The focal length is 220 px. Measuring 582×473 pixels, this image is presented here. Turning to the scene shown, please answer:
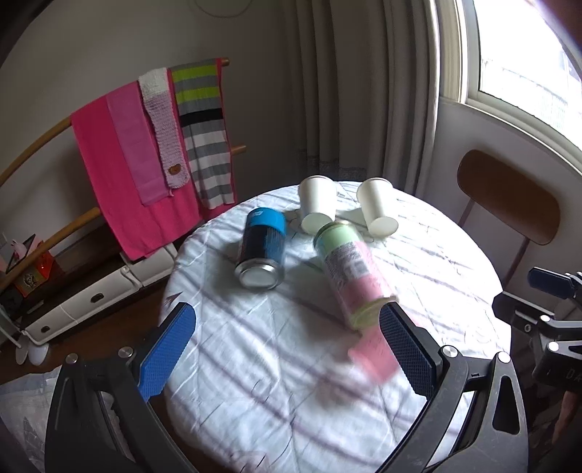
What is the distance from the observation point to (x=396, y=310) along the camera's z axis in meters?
0.10

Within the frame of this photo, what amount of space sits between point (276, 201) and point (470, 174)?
674 millimetres

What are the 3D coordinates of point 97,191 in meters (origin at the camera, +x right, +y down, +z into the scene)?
(-0.831, -0.213, 0.710)

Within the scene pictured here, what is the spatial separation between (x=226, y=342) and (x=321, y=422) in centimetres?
14.3

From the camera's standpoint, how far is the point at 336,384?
19.6cm

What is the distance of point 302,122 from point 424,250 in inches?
47.86

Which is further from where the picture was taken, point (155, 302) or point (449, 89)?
point (155, 302)

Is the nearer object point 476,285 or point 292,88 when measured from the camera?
point 476,285

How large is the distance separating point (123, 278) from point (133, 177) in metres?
0.57

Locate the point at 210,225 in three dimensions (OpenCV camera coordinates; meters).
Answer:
(-0.148, -0.028, 0.425)

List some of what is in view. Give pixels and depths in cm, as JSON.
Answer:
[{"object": "pink cup", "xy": [373, 355], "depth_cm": 17.1}, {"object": "table", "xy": [291, 346], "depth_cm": 23.6}]

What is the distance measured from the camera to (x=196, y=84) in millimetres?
747

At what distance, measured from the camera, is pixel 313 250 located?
34.8 centimetres

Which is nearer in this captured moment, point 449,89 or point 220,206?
point 449,89

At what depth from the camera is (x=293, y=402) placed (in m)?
0.18

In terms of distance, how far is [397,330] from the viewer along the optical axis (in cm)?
8.8

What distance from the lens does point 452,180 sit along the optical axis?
68.5 cm

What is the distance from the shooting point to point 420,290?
0.27 meters
